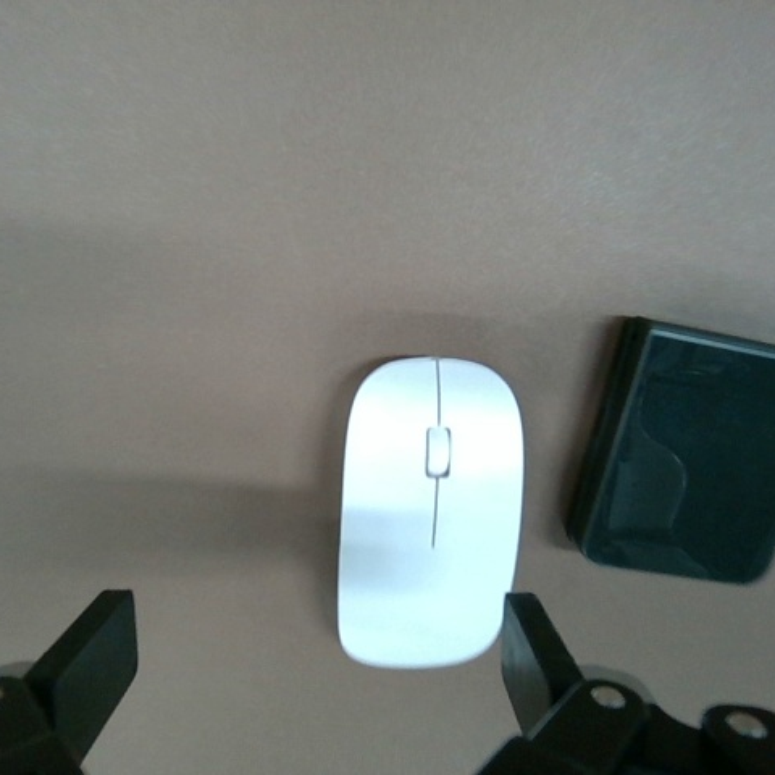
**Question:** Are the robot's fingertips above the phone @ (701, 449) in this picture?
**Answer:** no

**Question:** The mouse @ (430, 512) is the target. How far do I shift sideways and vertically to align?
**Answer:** right 0.032 meters and up 0.024 meters

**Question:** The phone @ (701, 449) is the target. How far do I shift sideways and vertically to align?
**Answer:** right 0.122 meters and up 0.041 meters

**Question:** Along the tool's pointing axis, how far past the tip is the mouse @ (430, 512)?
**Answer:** 0.029 meters

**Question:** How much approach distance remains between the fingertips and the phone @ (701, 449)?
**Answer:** 0.043 meters

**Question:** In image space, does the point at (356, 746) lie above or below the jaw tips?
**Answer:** below

